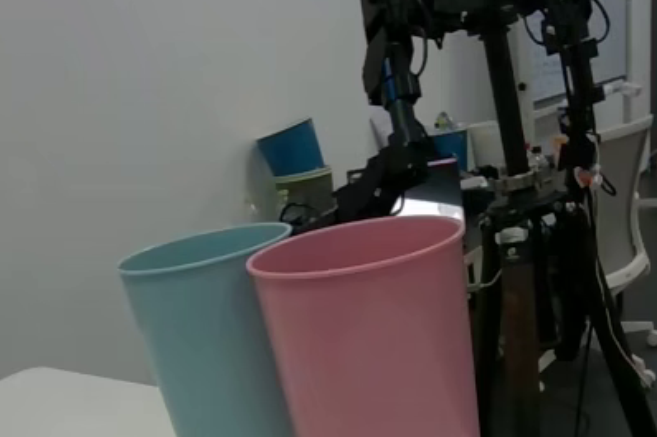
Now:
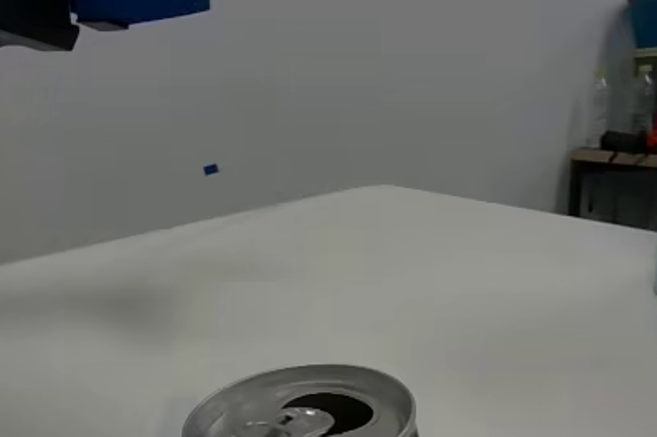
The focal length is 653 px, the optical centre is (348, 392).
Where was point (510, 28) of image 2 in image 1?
[157, 180]
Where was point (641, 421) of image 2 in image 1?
out of view
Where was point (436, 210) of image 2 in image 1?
[68, 396]
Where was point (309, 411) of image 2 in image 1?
out of view
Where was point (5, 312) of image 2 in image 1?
out of view
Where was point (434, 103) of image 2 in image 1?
[101, 253]
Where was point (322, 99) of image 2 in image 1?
out of view
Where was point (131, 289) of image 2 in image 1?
out of view
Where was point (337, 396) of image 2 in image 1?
out of view
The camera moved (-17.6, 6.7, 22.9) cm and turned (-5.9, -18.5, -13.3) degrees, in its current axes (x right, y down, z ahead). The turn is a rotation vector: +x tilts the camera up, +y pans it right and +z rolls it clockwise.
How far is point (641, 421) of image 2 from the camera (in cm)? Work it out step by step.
In image 1: out of view, so can't triangulate
Depth ≈ 32.2 cm
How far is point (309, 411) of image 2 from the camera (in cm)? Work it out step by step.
In image 1: out of view, so can't triangulate
Depth ≈ 15.1 cm
